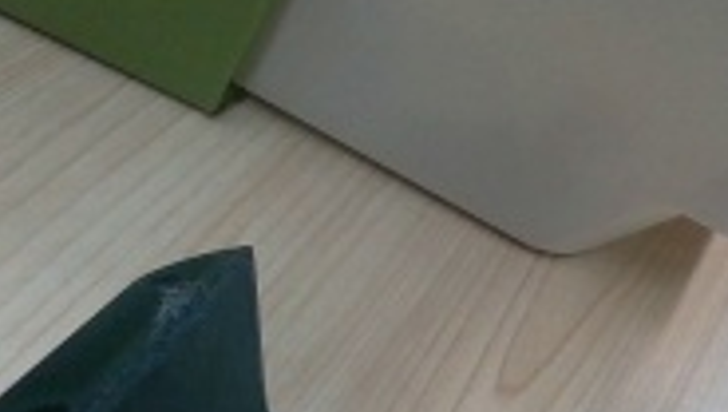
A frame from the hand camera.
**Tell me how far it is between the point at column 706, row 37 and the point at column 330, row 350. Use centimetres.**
10.2 cm

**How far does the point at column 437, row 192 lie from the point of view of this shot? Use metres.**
0.214 m

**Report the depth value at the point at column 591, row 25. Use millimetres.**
153 mm

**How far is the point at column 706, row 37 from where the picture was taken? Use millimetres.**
140 mm

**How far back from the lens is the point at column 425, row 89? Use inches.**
7.5 in

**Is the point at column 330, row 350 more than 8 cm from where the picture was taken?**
Yes

